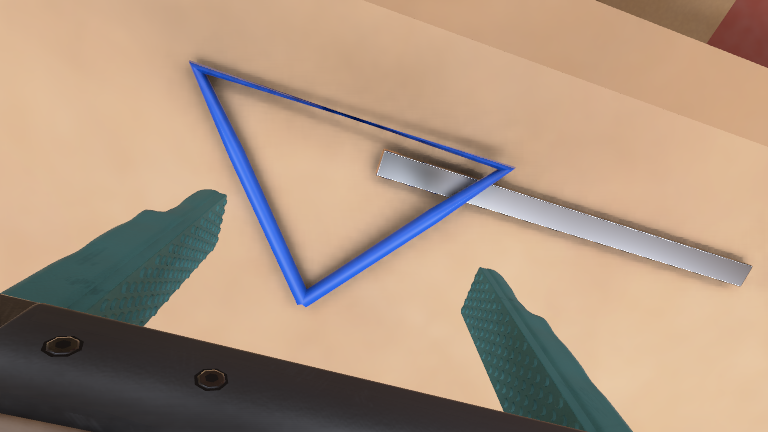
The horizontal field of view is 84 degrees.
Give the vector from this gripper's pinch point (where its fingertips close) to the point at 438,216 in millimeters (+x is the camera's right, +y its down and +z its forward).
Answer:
(46, -17, 64)

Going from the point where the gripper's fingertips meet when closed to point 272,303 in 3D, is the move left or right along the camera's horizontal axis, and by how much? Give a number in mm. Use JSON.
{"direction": "left", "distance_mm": 59}

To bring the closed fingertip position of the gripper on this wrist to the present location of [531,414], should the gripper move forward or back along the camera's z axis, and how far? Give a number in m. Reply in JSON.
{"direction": "back", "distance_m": 0.064}

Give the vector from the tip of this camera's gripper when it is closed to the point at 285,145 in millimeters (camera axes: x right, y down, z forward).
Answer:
(-43, -59, 65)

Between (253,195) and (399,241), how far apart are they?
0.294 feet

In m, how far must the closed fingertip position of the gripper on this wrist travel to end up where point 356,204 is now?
0.081

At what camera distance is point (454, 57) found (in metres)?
0.239

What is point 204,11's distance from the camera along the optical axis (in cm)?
22.6

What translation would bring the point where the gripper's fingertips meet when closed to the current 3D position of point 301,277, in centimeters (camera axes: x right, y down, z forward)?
(-3.9, 2.2, 9.0)

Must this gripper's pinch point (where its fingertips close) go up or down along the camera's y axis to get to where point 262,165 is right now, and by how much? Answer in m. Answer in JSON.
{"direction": "up", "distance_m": 0.047}

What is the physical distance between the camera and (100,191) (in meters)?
0.252

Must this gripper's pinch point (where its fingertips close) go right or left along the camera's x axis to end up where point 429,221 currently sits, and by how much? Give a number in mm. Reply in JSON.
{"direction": "right", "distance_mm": 41}

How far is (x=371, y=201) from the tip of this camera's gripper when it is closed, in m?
0.082

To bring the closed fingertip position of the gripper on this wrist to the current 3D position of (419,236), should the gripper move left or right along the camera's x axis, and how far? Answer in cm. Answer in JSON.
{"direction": "right", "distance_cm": 3.7}

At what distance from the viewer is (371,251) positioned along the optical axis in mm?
258

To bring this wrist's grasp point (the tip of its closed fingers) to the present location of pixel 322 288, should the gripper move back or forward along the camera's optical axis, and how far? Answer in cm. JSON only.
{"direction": "forward", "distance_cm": 8.1}

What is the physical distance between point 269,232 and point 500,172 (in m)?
0.139

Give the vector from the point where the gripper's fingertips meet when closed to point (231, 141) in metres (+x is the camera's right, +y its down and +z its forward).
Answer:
(-0.071, -0.059, 0.054)

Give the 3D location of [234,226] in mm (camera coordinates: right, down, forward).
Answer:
(-92, 6, 262)
